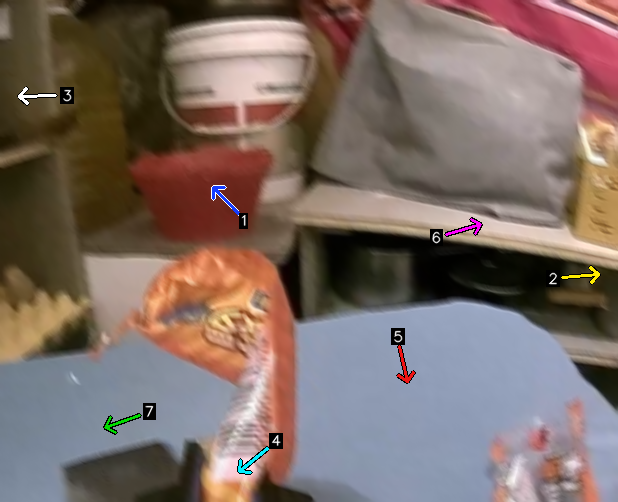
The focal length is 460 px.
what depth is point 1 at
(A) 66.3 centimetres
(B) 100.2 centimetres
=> (A) 66.3 centimetres
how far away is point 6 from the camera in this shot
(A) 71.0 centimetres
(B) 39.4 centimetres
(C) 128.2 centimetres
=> (A) 71.0 centimetres
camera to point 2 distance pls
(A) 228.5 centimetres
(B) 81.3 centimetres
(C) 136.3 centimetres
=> (B) 81.3 centimetres
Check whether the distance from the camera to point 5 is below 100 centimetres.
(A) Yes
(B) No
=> (A) Yes
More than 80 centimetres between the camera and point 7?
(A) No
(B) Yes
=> (A) No
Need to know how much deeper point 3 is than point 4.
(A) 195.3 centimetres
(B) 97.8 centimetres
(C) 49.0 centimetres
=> (C) 49.0 centimetres
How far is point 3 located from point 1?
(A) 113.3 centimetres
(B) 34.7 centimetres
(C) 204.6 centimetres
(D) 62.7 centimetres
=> (B) 34.7 centimetres
